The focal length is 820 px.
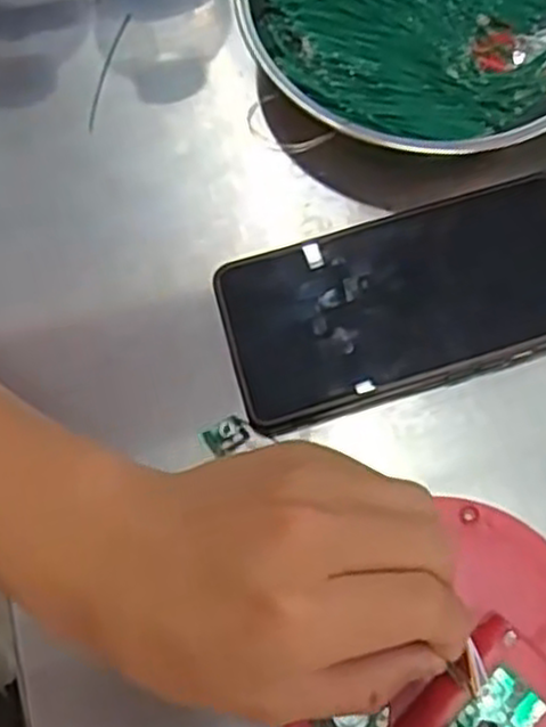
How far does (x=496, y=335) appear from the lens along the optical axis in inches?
13.45

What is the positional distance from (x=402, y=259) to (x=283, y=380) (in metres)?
0.08

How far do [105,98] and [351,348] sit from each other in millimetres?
355

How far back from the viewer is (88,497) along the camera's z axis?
293mm

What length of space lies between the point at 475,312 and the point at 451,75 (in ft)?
0.39

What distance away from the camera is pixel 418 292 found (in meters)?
0.35

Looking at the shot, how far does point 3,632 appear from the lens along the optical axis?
426 mm

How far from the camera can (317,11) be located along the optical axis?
1.271ft

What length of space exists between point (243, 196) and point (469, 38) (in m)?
0.14

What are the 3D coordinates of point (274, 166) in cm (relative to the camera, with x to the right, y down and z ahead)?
(0.1, -9.6, 39.2)

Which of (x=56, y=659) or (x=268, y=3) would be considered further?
(x=56, y=659)

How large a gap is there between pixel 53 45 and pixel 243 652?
0.49m

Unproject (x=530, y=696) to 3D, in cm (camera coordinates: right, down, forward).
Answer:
(9.2, 11.8, 29.3)

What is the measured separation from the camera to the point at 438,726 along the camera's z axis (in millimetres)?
294

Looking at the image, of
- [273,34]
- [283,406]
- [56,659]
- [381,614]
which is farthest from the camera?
[56,659]

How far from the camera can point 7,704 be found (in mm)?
410

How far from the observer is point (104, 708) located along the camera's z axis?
0.77 metres

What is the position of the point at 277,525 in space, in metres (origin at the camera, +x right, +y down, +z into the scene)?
(0.002, 0.049, 0.257)

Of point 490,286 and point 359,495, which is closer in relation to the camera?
point 359,495

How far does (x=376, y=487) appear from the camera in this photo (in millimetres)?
283

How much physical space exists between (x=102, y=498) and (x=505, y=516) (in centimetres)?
15.7

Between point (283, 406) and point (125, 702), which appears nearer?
point (283, 406)

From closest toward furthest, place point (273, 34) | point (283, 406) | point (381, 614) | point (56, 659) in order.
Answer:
1. point (381, 614)
2. point (283, 406)
3. point (273, 34)
4. point (56, 659)
